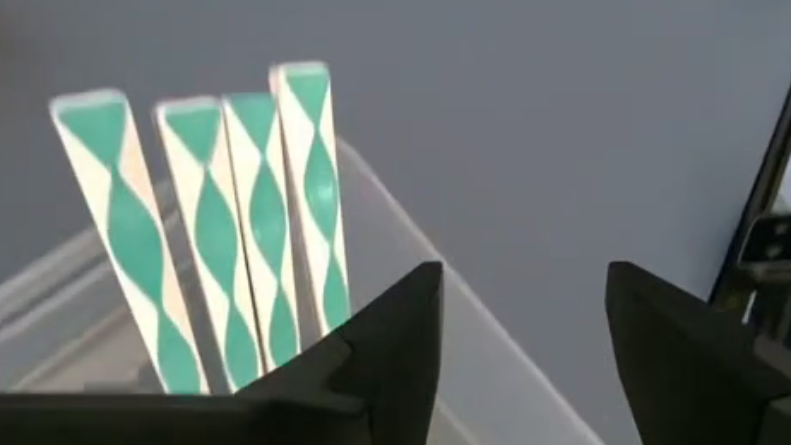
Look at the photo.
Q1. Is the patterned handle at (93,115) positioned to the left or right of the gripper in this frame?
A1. left

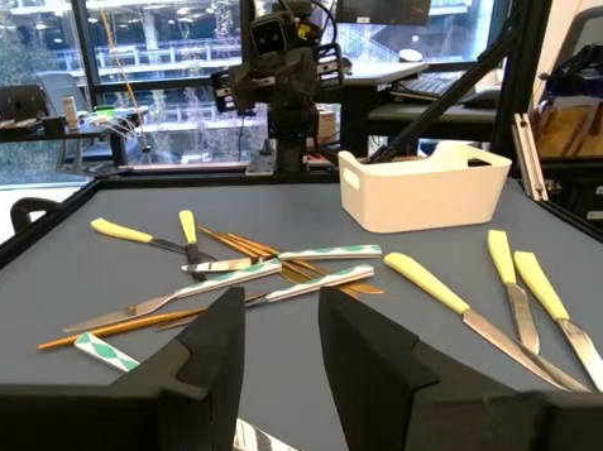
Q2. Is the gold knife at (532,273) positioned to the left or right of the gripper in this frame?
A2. right

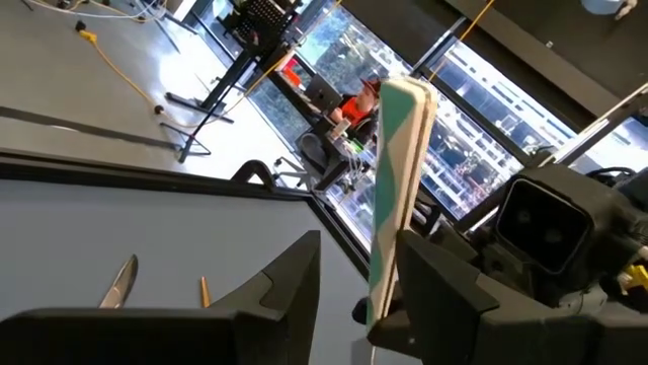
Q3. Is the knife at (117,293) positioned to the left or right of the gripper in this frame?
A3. left

